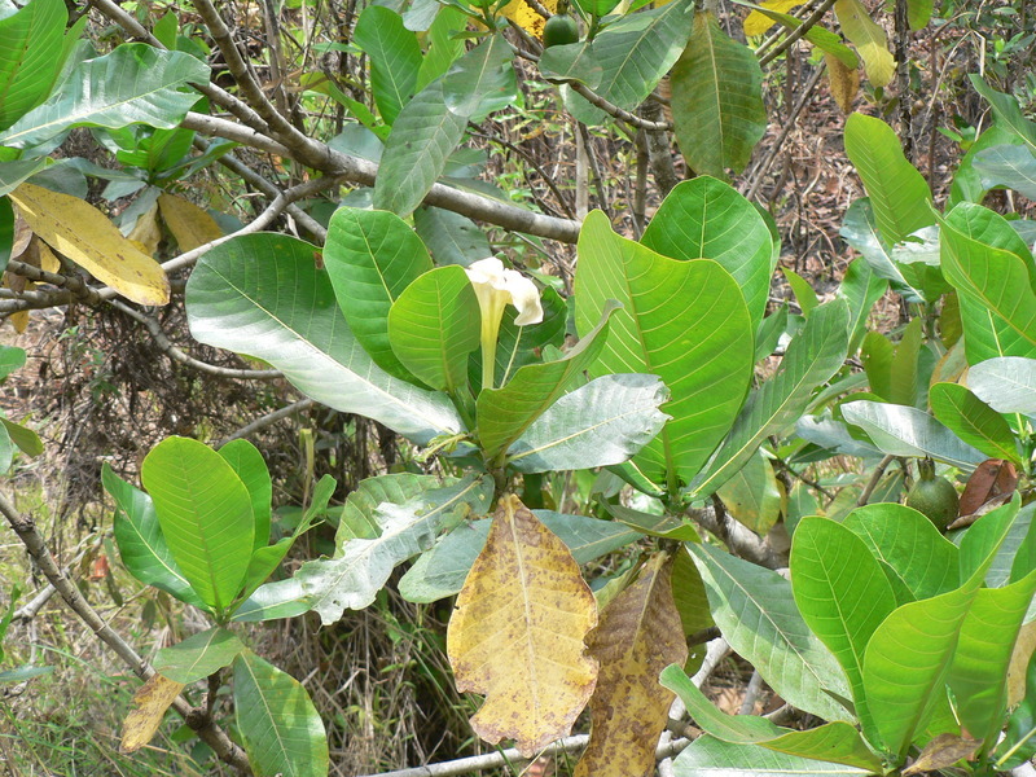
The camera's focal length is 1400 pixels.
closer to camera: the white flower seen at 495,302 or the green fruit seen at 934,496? The white flower.
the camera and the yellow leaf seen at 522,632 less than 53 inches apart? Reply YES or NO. YES.
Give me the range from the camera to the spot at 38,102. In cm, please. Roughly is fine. About 132 centimeters.
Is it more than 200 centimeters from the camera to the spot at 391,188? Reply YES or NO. NO.
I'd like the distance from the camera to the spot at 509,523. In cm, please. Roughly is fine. About 104 centimeters.
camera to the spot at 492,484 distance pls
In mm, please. About 1075 millimeters.
